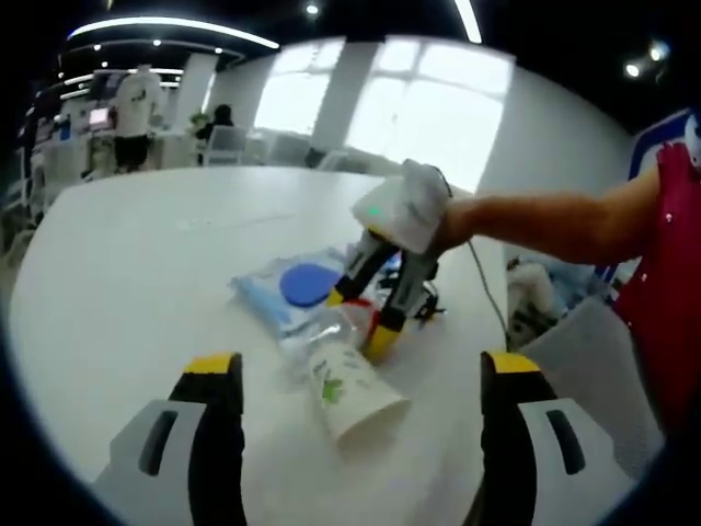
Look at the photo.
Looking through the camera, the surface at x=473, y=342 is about 34 cm away.
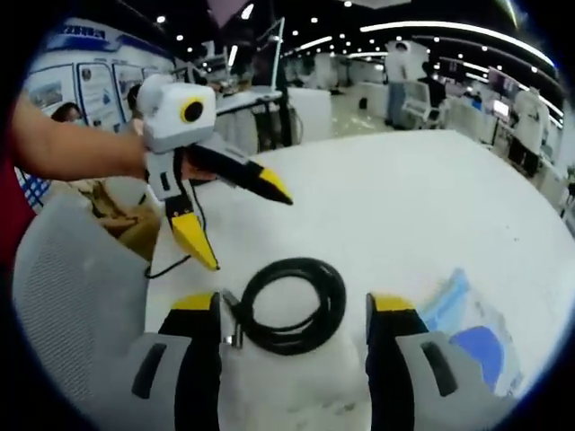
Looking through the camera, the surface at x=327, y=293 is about 17 cm away.
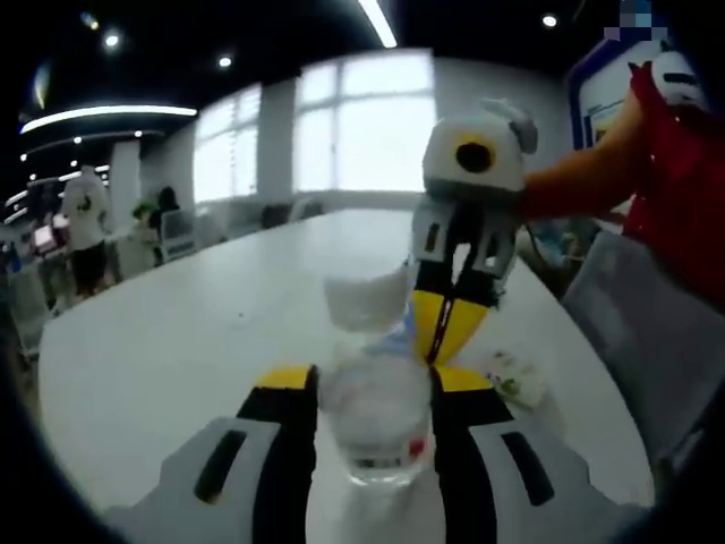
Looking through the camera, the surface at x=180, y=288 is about 46 cm away.
